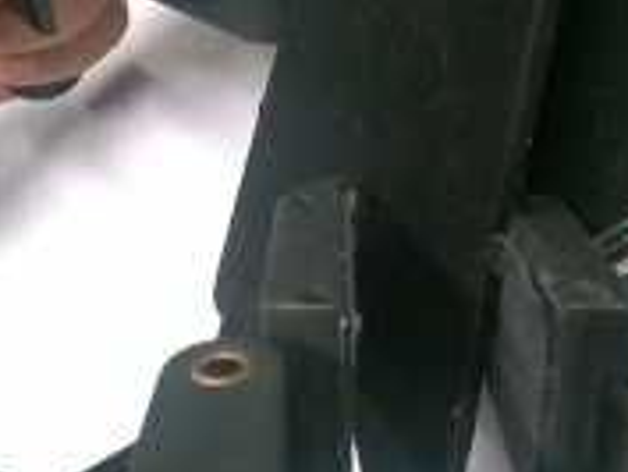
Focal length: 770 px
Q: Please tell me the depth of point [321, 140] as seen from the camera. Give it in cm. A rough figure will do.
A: 11
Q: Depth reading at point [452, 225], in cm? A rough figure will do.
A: 9
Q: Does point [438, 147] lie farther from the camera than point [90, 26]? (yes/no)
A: no
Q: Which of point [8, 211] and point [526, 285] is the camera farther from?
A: point [8, 211]
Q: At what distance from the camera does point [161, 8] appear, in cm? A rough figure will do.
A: 28
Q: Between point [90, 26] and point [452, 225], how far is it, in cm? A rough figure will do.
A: 16
